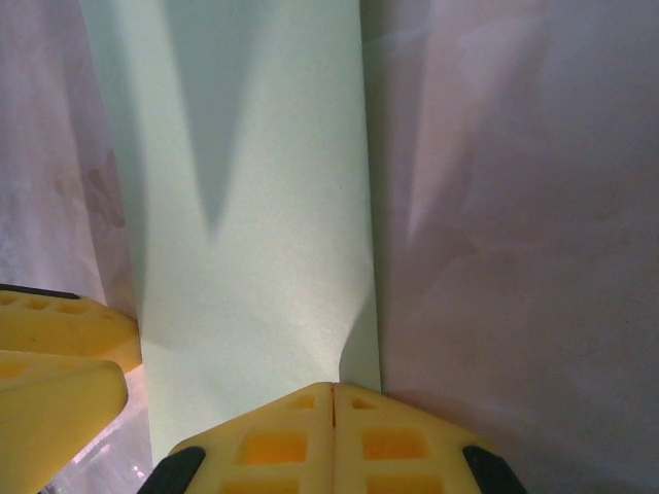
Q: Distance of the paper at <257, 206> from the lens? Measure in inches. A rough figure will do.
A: 4
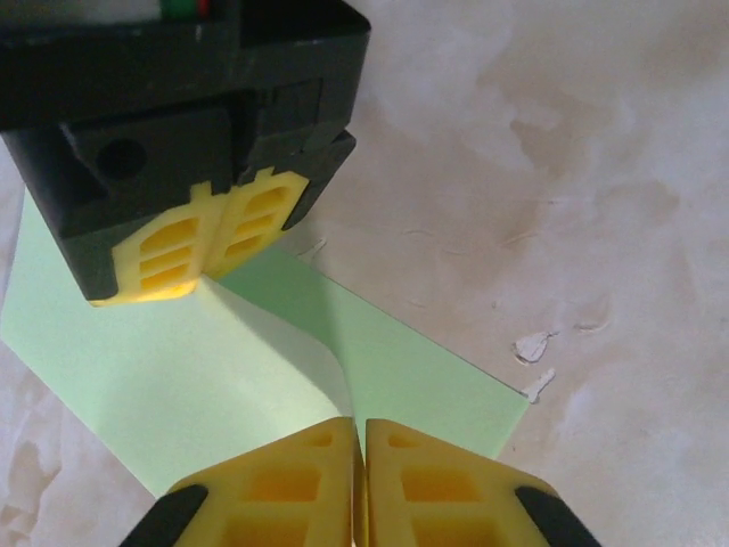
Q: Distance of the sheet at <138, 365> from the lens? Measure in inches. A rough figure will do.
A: 6
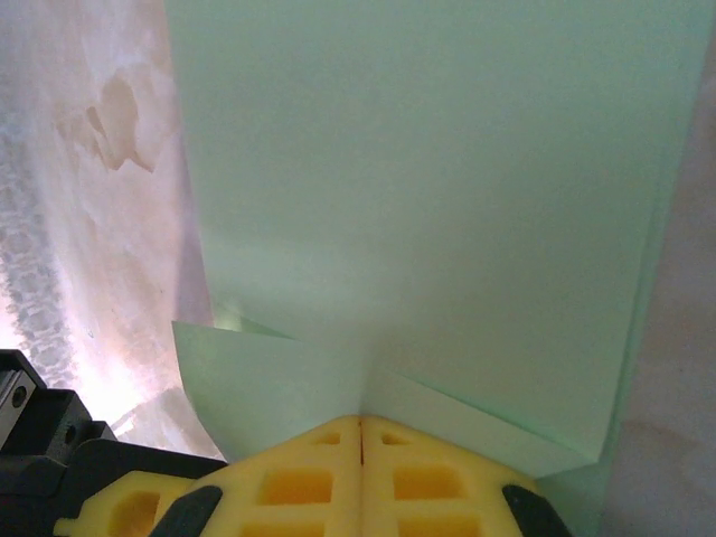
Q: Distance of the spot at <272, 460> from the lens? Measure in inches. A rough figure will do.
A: 3
